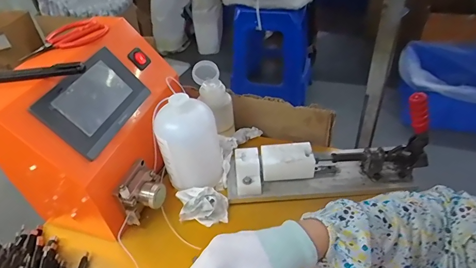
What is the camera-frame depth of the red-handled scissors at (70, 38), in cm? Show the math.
Opposite edges: (19, 60), (108, 27)
Actual size across the line of sight: about 12.6 cm
Size in the image = sqrt((108 - 19)^2 + (60 - 27)^2) = 95 px
Focal length: about 330 px
Distance = focal length * actual size / size in the image = 330 * 12.6 / 95 = 43.8 cm
